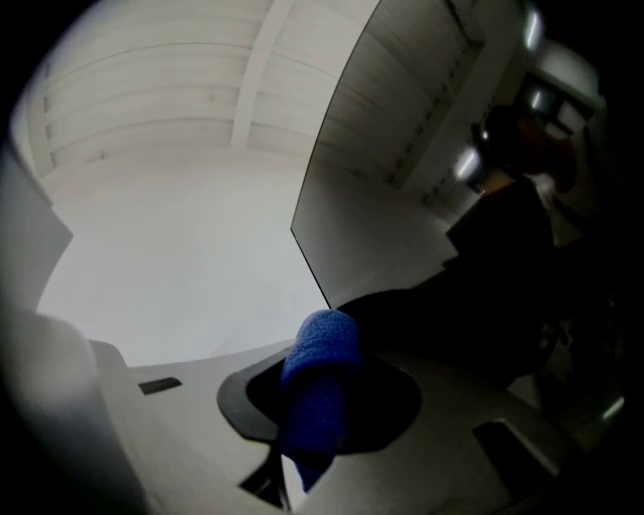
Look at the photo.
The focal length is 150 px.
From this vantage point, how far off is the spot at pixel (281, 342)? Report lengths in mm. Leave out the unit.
168
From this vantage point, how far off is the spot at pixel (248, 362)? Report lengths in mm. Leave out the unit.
140
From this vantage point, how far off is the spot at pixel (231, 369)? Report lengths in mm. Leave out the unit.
130
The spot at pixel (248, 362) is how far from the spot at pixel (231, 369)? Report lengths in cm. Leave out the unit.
2
